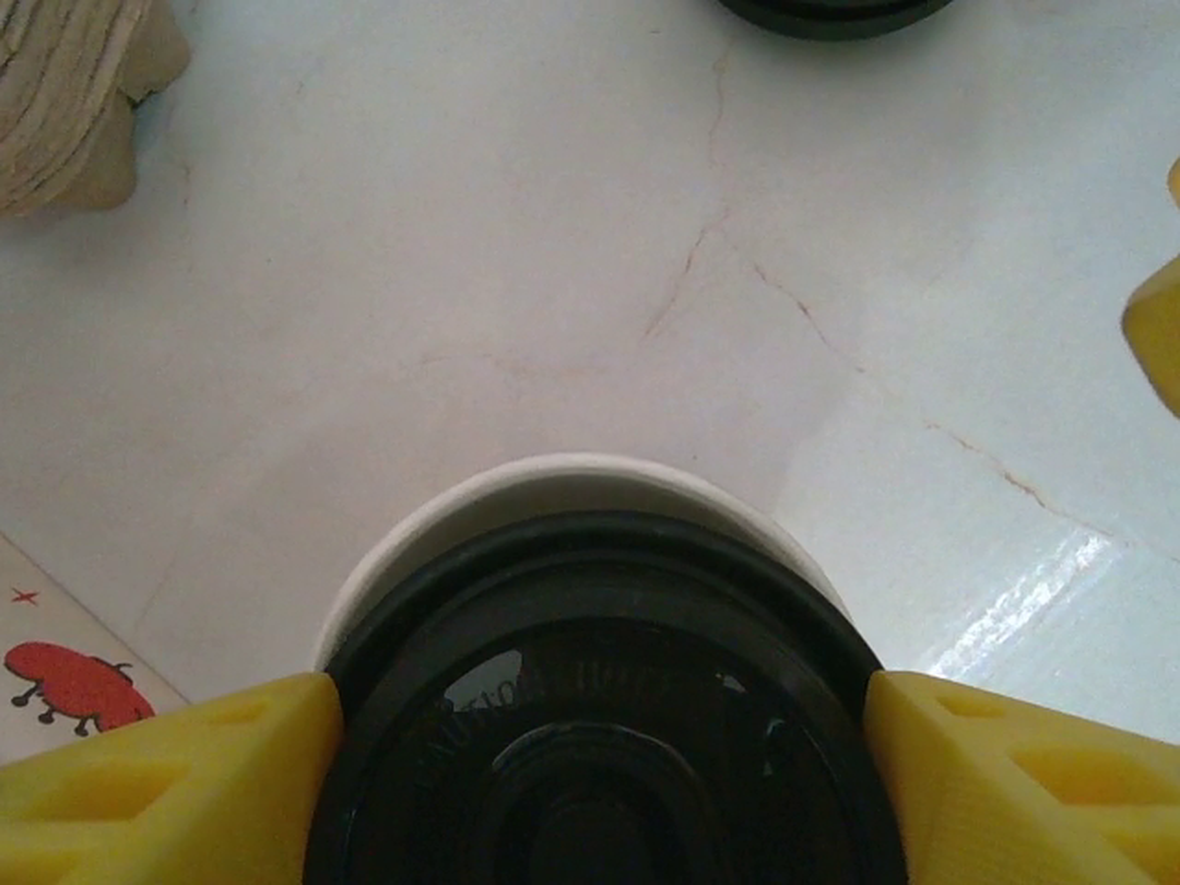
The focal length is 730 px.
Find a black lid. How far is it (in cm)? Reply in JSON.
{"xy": [596, 696], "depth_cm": 7.8}
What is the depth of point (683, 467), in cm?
20.0
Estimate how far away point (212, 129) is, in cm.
21.9
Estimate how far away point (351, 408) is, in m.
0.21
